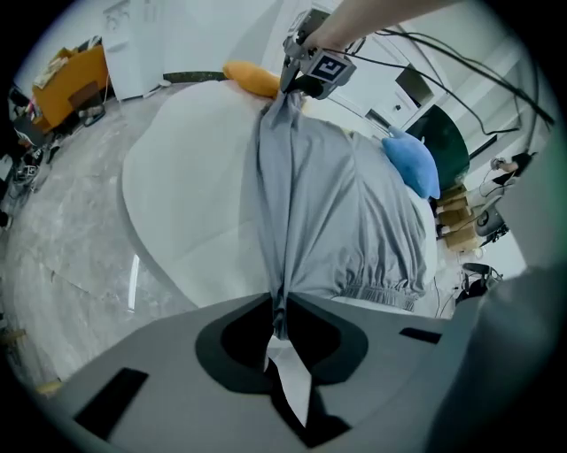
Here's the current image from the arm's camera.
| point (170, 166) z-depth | 12 cm |
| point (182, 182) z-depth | 13 cm |
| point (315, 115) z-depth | 38 cm |
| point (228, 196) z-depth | 15 cm |
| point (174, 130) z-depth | 13 cm |
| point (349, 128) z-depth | 43 cm |
